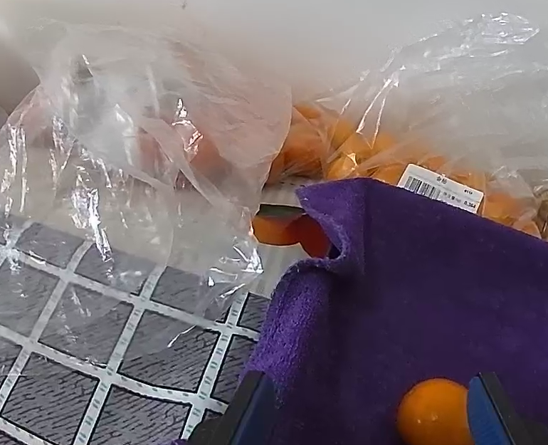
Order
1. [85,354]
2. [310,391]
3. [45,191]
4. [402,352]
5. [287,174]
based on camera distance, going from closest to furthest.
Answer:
[310,391] → [85,354] → [402,352] → [45,191] → [287,174]

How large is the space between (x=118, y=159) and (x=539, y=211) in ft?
0.975

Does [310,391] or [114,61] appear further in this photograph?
[114,61]

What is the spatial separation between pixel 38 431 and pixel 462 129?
0.323m

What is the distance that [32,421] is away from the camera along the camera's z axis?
0.143 meters

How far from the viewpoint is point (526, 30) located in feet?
0.802

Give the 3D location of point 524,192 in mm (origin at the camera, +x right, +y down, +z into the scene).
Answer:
(189, -27, 294)

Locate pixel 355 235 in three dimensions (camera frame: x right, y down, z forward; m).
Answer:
(0.040, 0.006, 0.213)

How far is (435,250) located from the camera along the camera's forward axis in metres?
0.240

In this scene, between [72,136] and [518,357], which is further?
[72,136]

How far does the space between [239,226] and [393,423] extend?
4.13 inches

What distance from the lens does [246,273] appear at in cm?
17.9

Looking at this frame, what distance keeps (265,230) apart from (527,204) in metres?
0.195

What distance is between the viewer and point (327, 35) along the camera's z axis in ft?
1.115

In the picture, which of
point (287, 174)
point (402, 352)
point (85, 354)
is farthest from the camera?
point (287, 174)

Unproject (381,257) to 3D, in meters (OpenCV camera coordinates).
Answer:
(0.059, 0.019, 0.236)

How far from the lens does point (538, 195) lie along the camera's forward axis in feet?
0.989

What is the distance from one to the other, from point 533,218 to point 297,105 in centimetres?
20.2

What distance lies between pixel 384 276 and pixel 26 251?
193 mm

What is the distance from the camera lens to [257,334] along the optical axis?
0.618 feet

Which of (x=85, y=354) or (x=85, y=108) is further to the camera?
(x=85, y=108)

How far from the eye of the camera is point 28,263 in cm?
19.8

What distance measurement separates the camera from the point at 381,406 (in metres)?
0.168
